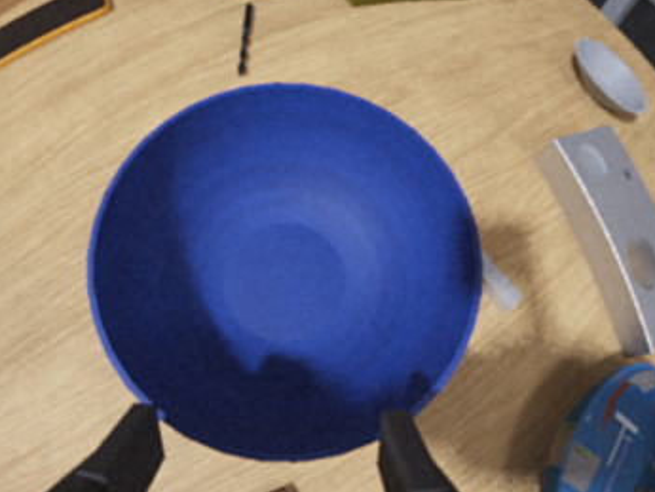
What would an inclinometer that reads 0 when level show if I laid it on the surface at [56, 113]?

0 degrees

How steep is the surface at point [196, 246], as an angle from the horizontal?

38 degrees

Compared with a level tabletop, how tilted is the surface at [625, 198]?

0 degrees

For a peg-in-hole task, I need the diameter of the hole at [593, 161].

27 mm

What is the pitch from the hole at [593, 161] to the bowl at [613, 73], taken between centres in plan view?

140 mm

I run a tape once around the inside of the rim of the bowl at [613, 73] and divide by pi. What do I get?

84 mm

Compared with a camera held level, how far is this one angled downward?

70 degrees

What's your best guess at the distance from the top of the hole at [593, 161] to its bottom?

5 mm

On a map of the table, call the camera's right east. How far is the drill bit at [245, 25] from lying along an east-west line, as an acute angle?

88 degrees

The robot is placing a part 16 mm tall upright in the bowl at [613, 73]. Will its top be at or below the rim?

yes

